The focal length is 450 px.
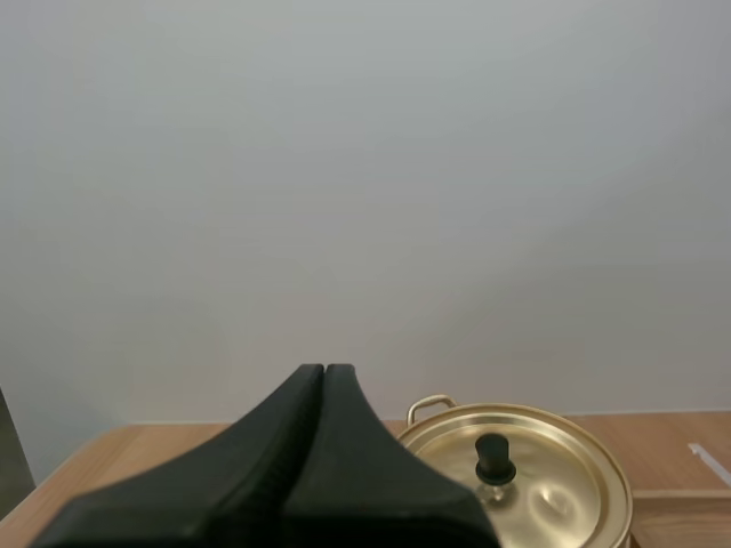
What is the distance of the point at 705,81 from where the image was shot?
0.419 metres

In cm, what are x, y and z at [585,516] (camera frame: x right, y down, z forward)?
(14.2, 16.5, 29.5)

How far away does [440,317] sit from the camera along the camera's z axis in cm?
49.9

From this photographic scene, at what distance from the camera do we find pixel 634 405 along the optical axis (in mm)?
521

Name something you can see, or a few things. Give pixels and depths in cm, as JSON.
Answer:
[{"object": "lidded pot", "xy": [516, 469], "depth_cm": 33.5}]

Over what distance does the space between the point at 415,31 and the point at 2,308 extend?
1.818ft

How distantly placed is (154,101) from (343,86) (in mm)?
190

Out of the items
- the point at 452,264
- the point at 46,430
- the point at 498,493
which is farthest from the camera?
the point at 46,430

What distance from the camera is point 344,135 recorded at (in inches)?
17.44

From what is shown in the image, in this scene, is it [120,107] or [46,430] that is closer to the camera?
[120,107]

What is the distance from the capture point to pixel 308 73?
427 millimetres

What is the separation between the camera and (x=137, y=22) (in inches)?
16.56

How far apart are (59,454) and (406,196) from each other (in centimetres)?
55.1

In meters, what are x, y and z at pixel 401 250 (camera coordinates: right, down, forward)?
(0.030, -0.022, 0.477)

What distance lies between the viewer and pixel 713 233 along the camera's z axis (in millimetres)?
460

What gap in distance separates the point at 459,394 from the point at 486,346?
6.9 cm

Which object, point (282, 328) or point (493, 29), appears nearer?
point (493, 29)

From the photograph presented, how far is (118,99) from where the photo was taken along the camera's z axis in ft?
1.450
